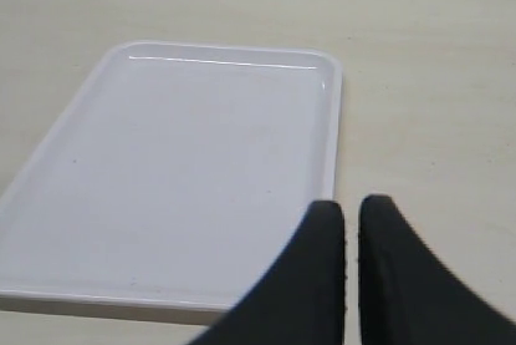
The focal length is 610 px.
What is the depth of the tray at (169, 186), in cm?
37.9
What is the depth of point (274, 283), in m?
0.083
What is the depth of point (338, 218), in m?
0.103
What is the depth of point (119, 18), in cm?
56.3
